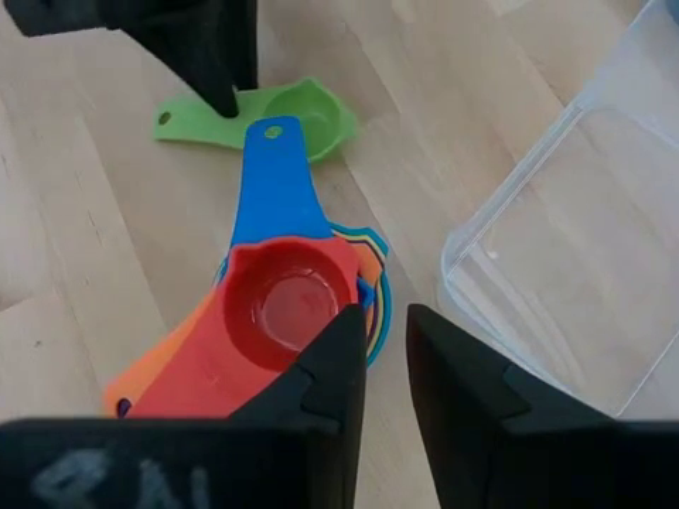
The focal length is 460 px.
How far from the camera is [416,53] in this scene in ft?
1.01

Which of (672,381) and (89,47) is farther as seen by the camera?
(89,47)

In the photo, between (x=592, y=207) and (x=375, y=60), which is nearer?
(x=592, y=207)

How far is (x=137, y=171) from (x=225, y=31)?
4.02 inches

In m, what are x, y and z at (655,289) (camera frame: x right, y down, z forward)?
(0.182, 0.020, 0.262)

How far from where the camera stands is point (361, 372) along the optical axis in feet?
0.25

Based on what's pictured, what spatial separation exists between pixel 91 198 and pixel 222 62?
0.401 ft

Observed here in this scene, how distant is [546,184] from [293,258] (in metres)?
0.17

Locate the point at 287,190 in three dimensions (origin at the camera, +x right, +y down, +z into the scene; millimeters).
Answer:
(-24, -30, 215)

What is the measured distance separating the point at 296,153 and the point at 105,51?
0.626 feet

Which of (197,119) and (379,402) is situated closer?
(379,402)

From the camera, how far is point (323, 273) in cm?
20.6

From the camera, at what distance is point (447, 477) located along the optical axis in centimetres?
7.9

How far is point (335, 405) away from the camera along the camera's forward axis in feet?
0.20

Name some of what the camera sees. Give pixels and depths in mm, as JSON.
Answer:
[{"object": "blue handle", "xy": [270, 191], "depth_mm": 215}]

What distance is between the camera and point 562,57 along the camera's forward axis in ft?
0.98

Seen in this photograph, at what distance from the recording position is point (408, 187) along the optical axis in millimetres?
284

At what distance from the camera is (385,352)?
0.852 ft
